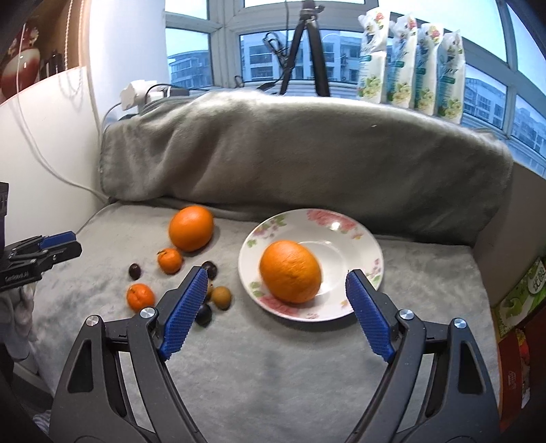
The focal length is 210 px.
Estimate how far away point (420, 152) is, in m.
0.217
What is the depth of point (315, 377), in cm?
15.5
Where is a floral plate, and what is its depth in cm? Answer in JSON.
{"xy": [342, 245], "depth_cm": 28.1}
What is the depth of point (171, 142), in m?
0.300
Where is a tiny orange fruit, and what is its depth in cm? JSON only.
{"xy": [169, 259], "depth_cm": 25.9}
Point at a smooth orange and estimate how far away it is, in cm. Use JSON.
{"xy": [290, 273], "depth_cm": 18.7}
